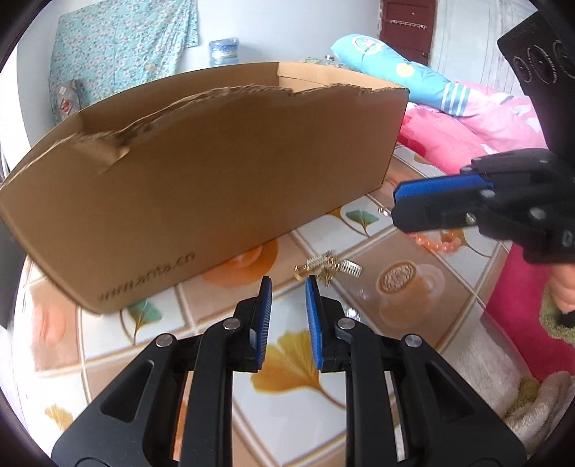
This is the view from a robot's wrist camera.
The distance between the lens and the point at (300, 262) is 16 cm.
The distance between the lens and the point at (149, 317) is 12 cm.
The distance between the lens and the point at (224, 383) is 5 cm.
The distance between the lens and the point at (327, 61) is 58 cm.
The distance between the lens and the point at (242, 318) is 8 cm.
